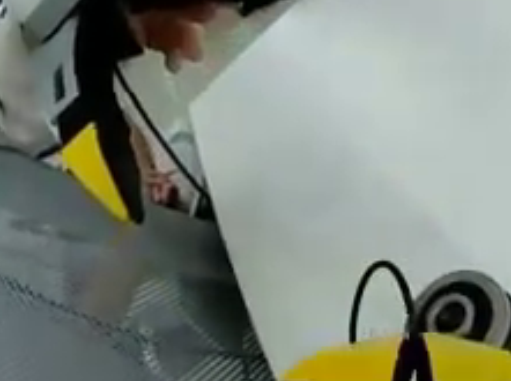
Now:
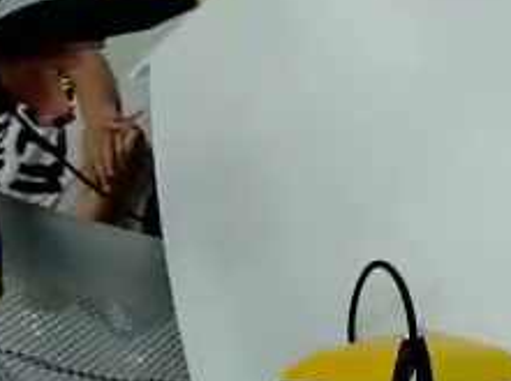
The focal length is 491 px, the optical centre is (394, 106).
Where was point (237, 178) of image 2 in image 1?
[275, 167]
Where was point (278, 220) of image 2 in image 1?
[307, 182]
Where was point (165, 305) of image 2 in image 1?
[220, 266]
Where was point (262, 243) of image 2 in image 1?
[296, 198]
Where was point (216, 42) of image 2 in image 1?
[247, 88]
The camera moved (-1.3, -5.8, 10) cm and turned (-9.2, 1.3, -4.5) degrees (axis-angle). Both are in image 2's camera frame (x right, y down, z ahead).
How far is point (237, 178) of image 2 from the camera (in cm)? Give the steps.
Same point in image 1: (275, 167)
Lens distortion: too large to triangulate
Depth by eye ≈ 25.2 cm
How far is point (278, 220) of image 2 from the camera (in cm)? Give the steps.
Same point in image 1: (307, 182)
Lens distortion: small
Corrected for the turn = (307, 182) rotated by (9.2, -1.3, 4.5) degrees = (294, 95)
Disparity in y = 95 - 220 = -125 px
Pixels from centre = 95 - 106 = -11 px
Depth = (focal length × move down - pixels from centre × move ahead) / disparity = (491 × (-5.8) - (-11) × 10) / (-125) = (-2847.8 - (-110)) / (-125) = -2737.8 / (-125) = 21.9 cm
